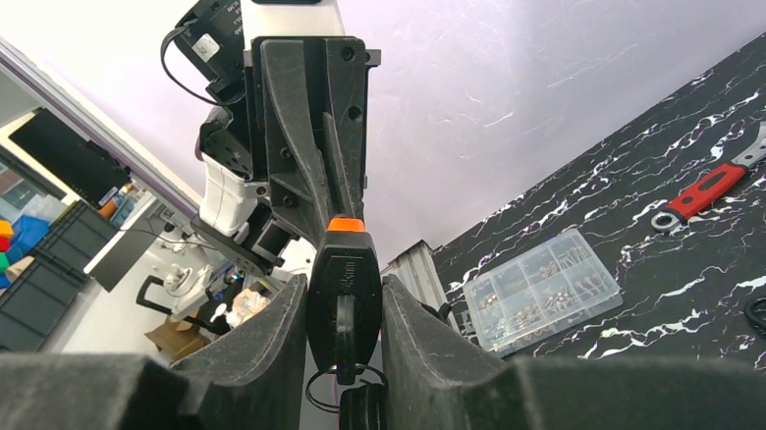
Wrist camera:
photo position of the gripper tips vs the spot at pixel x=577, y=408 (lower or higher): Higher.
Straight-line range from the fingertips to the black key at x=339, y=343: 3.0 centimeters.
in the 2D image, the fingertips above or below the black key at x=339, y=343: Above.
